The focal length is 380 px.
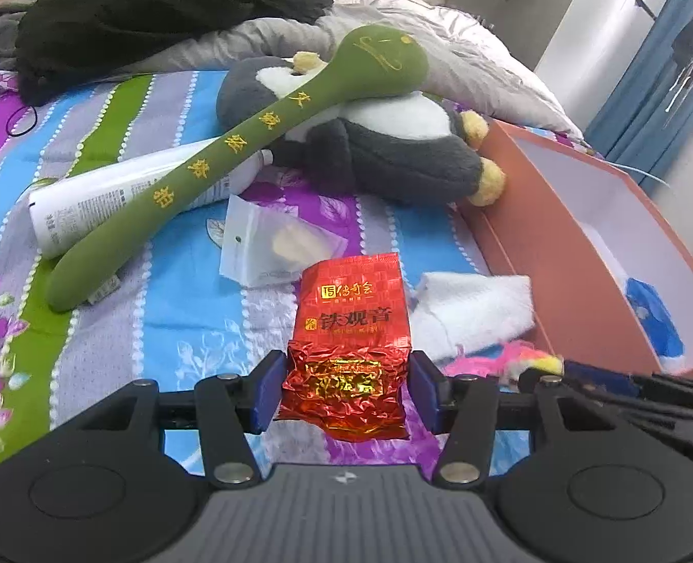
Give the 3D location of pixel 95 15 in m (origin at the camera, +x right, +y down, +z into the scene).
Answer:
(-0.328, -0.342, 0.323)

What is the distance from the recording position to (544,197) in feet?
1.08

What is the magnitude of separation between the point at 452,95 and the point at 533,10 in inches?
65.38

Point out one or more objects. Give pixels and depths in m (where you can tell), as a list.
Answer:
- red foil tea packet (349,328): 0.154 m
- long green plush mallet (226,164): 0.291 m
- clear pouch (272,241)

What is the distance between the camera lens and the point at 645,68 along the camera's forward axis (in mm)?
1567

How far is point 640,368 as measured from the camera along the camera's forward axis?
0.22 meters

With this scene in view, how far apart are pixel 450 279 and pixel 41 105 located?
0.56 m

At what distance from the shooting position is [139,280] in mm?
270

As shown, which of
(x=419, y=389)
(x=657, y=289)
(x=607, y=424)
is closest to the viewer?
(x=607, y=424)

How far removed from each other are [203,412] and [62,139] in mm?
411

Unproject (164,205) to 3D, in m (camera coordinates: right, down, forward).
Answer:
(-0.139, -0.057, 0.266)

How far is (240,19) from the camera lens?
46.7 centimetres

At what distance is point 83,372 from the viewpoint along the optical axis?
204mm

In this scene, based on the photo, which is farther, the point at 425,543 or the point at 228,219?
the point at 228,219

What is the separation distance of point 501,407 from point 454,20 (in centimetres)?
135.9

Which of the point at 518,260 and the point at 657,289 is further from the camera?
the point at 657,289

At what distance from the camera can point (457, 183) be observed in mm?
360

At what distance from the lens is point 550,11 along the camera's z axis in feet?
4.69
